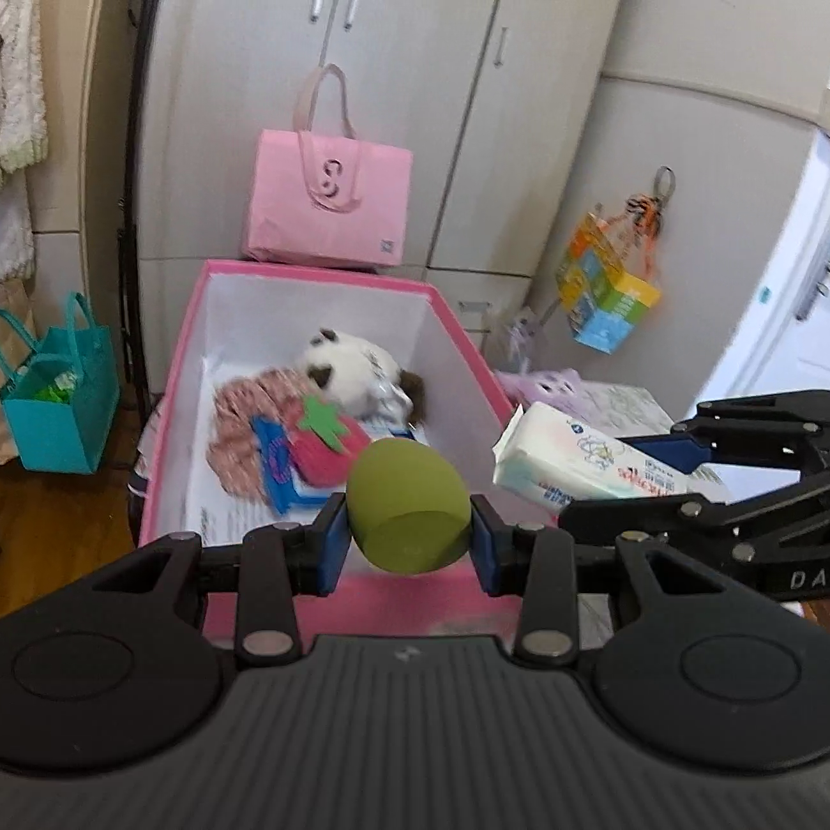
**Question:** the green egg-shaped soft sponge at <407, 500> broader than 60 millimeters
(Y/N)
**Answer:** N

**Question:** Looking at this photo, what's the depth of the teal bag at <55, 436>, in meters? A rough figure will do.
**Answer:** Approx. 0.74 meters

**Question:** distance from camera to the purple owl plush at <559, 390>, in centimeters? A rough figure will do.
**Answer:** Approx. 48 centimeters

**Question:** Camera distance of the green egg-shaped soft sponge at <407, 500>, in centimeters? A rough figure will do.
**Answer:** Approx. 13 centimeters

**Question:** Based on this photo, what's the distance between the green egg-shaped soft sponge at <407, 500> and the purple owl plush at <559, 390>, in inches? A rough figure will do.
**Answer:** Approx. 15 inches

